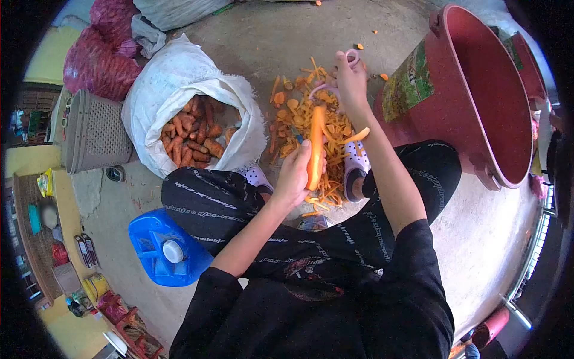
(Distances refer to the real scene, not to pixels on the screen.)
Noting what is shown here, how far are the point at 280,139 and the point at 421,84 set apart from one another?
53.7 centimetres

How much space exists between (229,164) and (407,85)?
2.070 feet

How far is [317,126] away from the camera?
31.0 centimetres

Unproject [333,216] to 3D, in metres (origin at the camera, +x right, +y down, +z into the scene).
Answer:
(0.185, 0.149, 0.731)

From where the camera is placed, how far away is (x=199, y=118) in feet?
2.31

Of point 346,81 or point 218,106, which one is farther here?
point 218,106

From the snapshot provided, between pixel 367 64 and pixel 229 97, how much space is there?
0.58 metres

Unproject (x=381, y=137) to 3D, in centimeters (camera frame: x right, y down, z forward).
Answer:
(15.2, -6.9, 26.6)

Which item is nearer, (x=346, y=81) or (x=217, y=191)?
(x=346, y=81)

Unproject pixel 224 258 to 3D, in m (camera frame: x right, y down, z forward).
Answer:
(-0.121, 0.148, 0.311)

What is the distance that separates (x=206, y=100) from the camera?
0.68m

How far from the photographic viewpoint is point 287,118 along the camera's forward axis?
69.4cm

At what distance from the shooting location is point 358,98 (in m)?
0.26

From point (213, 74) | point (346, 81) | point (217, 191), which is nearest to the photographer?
point (346, 81)

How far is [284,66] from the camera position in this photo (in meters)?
0.67

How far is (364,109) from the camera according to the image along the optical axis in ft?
0.87

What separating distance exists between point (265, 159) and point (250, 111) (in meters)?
0.21

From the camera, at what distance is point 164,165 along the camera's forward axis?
1.920 feet

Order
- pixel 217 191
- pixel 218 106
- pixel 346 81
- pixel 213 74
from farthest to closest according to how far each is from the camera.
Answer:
1. pixel 218 106
2. pixel 213 74
3. pixel 217 191
4. pixel 346 81

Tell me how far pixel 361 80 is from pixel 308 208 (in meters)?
0.55

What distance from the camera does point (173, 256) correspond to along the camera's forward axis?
0.43 metres

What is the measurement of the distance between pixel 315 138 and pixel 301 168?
5.7 cm
